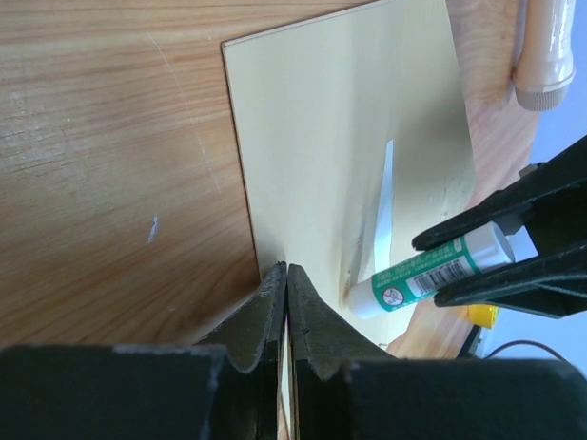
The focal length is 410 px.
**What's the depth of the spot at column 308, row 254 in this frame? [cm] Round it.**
17 centimeters

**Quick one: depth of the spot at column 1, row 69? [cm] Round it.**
7 centimeters

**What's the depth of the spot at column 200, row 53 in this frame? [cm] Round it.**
10 centimeters

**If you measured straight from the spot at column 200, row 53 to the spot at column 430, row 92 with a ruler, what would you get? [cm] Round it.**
16 centimeters

